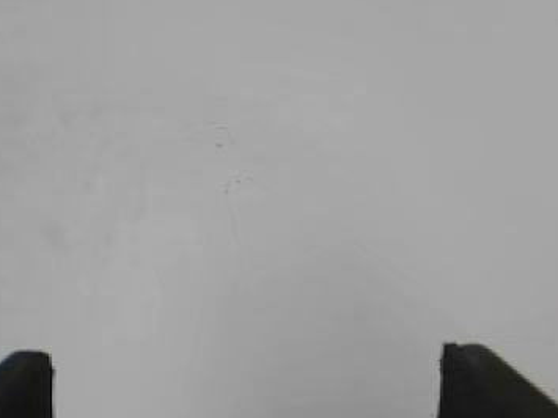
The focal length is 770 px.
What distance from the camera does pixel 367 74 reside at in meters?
0.53

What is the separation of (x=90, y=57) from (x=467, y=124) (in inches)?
10.07

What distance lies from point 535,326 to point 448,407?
322 mm

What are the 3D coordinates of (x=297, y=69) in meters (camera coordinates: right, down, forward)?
(0.013, -0.095, 0.532)

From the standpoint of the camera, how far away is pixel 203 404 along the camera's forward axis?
0.37 metres

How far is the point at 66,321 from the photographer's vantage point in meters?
0.40

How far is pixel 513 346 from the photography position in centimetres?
40.5

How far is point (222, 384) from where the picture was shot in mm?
381

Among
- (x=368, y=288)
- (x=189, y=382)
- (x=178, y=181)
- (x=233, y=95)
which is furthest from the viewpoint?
(x=233, y=95)

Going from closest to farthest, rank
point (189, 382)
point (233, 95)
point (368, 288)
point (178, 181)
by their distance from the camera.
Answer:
point (189, 382)
point (368, 288)
point (178, 181)
point (233, 95)

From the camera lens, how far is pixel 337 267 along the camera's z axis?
430 mm

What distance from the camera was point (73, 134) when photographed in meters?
0.48

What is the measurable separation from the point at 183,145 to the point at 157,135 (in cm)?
1.8

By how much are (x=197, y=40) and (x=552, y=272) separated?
11.11 inches

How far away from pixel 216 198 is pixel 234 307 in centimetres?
7.6

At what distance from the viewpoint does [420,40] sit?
55.8 centimetres

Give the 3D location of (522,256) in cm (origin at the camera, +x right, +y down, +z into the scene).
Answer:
(13.8, 2.7, 44.2)

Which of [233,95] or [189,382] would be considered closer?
[189,382]

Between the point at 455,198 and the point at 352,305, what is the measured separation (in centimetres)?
10.1

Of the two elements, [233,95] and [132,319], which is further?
[233,95]

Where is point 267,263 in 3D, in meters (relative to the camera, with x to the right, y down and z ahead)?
(-0.006, 0.030, 0.429)

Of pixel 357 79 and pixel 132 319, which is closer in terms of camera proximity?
pixel 132 319

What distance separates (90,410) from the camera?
368mm
